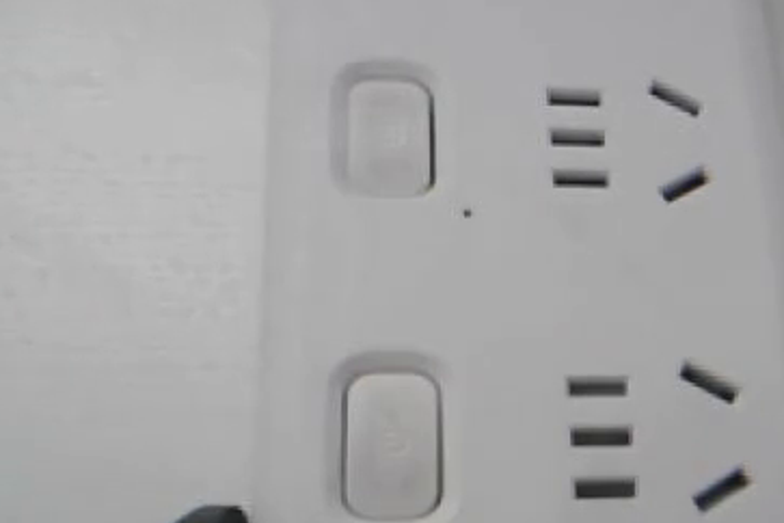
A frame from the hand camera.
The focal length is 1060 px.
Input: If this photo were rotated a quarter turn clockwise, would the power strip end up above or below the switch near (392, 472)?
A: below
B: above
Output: A
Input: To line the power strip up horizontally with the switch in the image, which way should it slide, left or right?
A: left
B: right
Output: A
